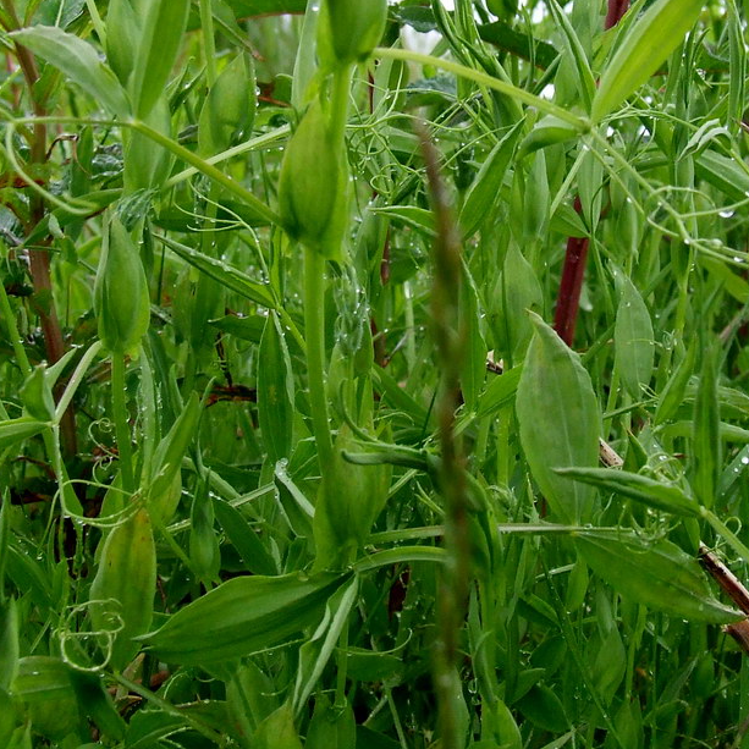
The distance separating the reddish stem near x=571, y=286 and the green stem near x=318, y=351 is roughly 0.19 m.
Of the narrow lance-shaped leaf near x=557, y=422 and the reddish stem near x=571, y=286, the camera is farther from the reddish stem.
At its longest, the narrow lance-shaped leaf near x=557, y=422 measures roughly 0.04 m.
